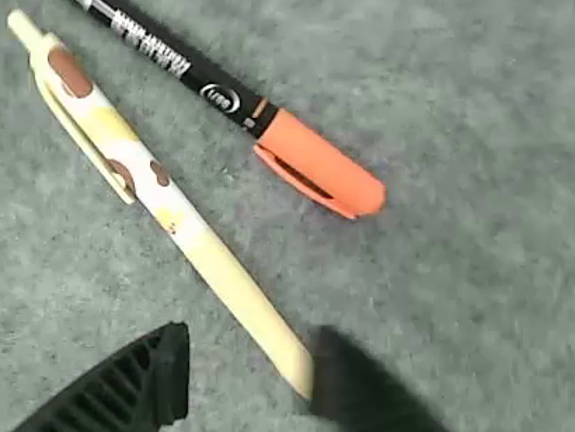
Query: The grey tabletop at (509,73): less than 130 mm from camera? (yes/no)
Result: No
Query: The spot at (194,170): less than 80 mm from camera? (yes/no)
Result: No
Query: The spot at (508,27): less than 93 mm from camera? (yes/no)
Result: No
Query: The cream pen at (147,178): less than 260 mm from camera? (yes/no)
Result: Yes
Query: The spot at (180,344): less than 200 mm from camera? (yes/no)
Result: Yes
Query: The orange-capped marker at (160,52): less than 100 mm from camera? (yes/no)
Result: No
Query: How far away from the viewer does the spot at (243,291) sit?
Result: 186 mm
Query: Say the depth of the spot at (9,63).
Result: 174 mm
